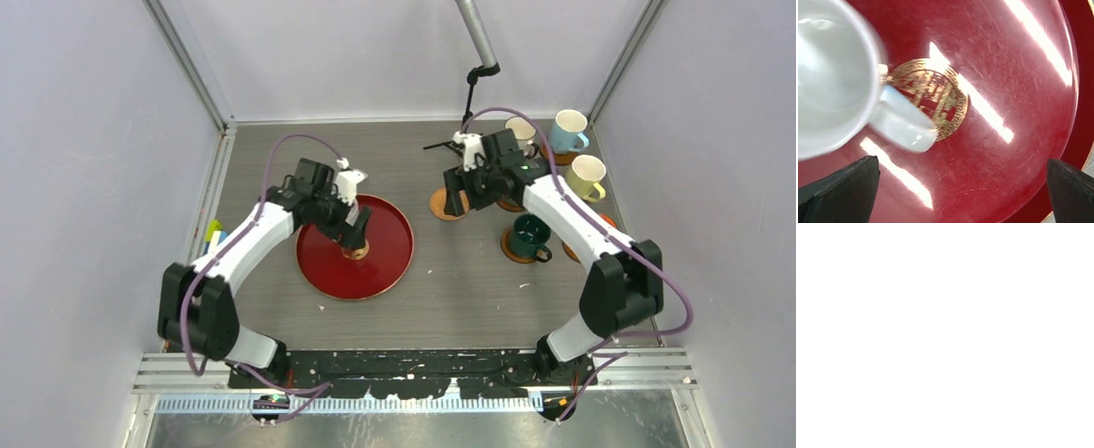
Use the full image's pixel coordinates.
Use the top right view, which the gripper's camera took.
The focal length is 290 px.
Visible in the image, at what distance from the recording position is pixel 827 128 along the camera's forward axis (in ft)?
0.508

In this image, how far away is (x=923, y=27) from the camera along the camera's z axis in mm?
231

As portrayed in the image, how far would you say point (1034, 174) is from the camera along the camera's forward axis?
26.7 cm

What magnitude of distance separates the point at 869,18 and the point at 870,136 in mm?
92

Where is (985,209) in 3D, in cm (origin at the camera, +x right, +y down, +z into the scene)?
(3.8, 9.4, 26.8)

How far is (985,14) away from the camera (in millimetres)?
235

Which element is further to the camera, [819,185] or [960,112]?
[960,112]

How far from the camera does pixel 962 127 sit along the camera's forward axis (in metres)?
0.250

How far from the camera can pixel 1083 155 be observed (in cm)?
24.6

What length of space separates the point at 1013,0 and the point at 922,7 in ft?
0.245

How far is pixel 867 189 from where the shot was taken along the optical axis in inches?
5.35

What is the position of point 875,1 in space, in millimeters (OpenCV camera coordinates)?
(-52, -81, 223)

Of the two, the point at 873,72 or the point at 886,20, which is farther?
the point at 886,20

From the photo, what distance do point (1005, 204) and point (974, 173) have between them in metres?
0.046

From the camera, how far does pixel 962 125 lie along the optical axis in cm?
25.0

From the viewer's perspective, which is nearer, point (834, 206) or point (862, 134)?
point (834, 206)

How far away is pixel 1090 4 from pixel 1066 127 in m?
0.107
